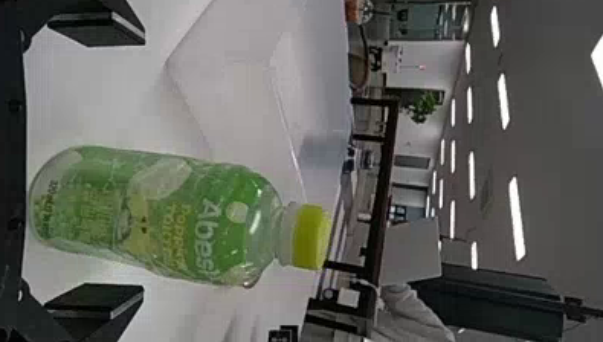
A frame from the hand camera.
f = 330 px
sensor-to-point [197, 29] distance: 27.1 centimeters
distance between point [45, 286] and point [197, 29]: 20.9 centimeters
depth to point [119, 206]: 15.6 centimeters
depth reading for point [495, 296]: 176.8 centimeters
camera depth of point [45, 286]: 18.1 centimeters
deeper of point [151, 41] and point [164, 271]: point [151, 41]
